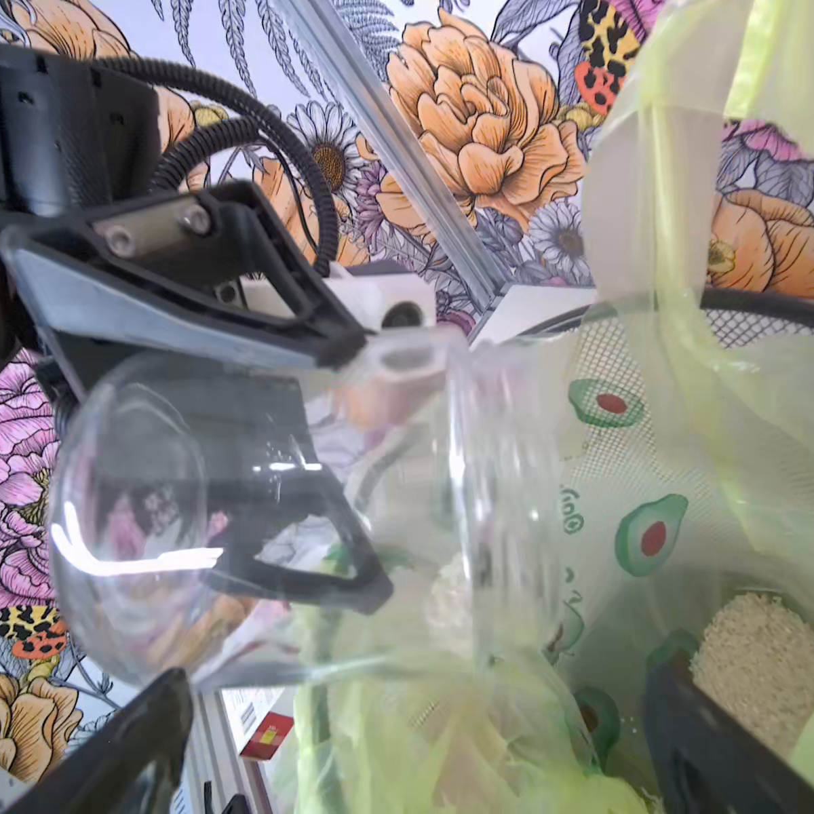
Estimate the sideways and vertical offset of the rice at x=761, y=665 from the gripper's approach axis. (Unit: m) Go 0.224 metres right and 0.176 metres down.
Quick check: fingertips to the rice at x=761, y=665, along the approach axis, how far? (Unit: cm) 14.1 centimetres or so.
